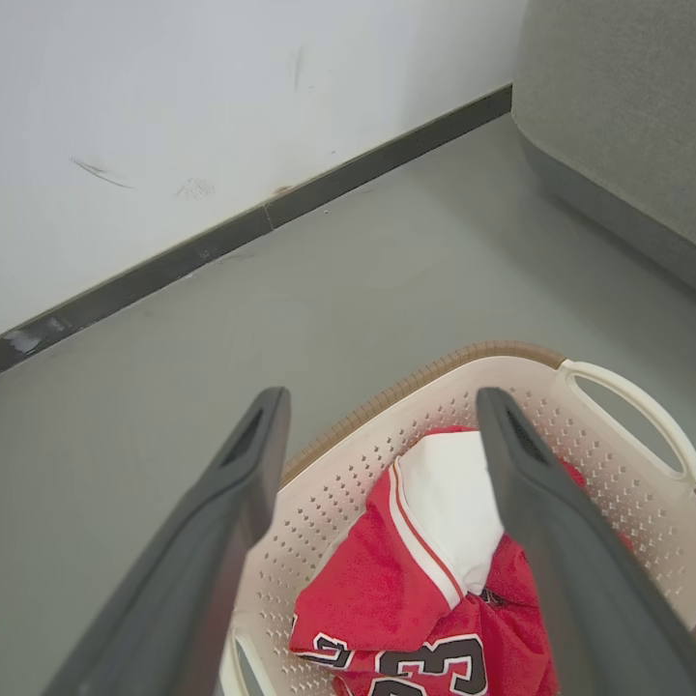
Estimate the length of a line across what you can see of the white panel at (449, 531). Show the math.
Physical size ~ 12.0 cm
Edge pixels: (426, 435), (465, 594)
Size in the image = sqrt((465 - 426)**2 + (594 - 435)**2) = 164 px
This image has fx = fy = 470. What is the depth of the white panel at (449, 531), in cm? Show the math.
Distance from the camera = focal length * physical size / size in the image = 470 * 12.0 / 164 = 34.4 cm
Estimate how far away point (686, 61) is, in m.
0.37
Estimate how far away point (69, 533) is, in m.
0.49
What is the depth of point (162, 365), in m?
0.60
